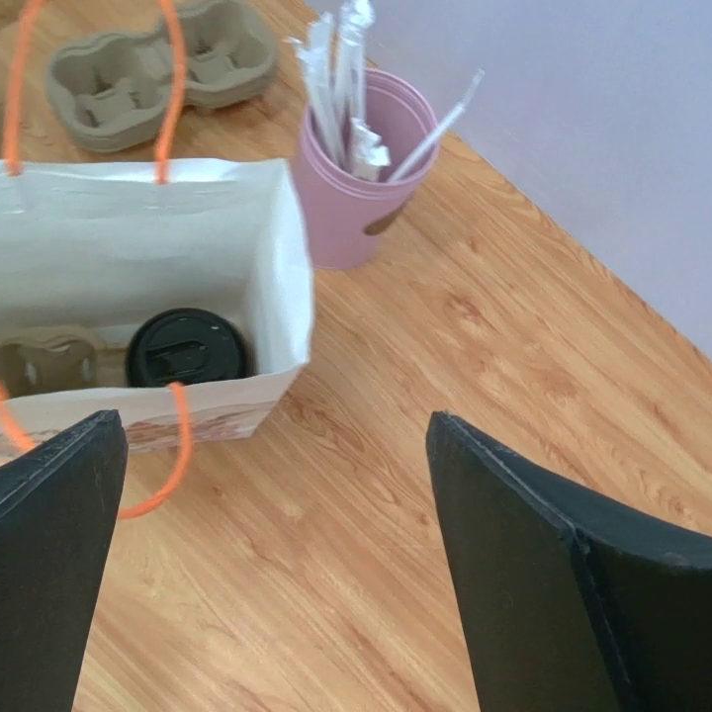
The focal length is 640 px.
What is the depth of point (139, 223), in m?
0.38
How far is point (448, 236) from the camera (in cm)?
64.7
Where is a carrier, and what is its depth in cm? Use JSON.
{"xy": [27, 361], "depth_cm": 48.0}
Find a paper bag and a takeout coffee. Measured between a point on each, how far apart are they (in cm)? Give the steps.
Paper bag: at (71, 245), depth ≈ 39.3 cm
Takeout coffee: at (187, 349), depth ≈ 42.8 cm
Gap in the image plane ≈ 9.2 cm
Depth gap = 42.8 - 39.3 = 3.5 cm
Straight-line distance = √(gap in the image plane² + depth gap²) = √(9.2² + 3.5²) = 9.8 cm
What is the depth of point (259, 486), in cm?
55.2
